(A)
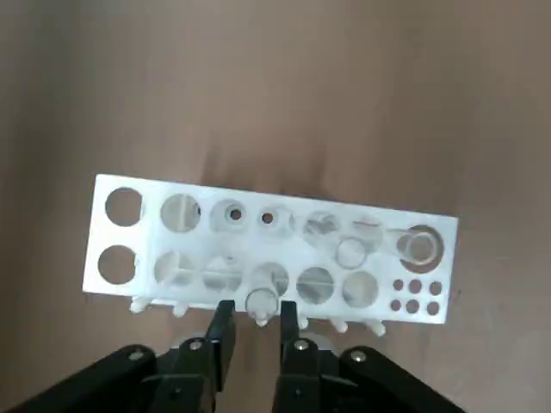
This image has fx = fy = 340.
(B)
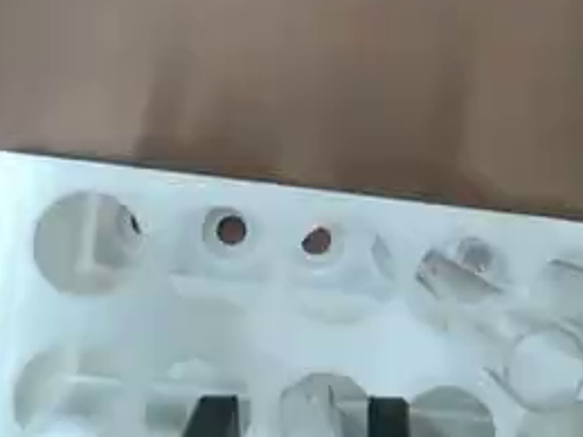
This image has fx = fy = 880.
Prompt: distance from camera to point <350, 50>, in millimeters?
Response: 286 millimetres

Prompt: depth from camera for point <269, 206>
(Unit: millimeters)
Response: 197 millimetres

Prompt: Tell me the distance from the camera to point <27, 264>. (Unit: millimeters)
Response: 195 millimetres

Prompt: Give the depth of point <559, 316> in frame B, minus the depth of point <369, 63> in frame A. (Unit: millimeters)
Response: -99 millimetres

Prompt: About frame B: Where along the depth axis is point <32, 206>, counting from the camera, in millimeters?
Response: 195 millimetres

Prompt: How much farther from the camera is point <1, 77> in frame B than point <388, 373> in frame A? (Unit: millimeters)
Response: 189 millimetres

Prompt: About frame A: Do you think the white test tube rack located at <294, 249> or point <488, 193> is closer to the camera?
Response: The white test tube rack located at <294, 249>

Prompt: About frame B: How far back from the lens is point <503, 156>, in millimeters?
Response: 288 millimetres

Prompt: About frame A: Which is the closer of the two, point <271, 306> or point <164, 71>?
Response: Point <271, 306>

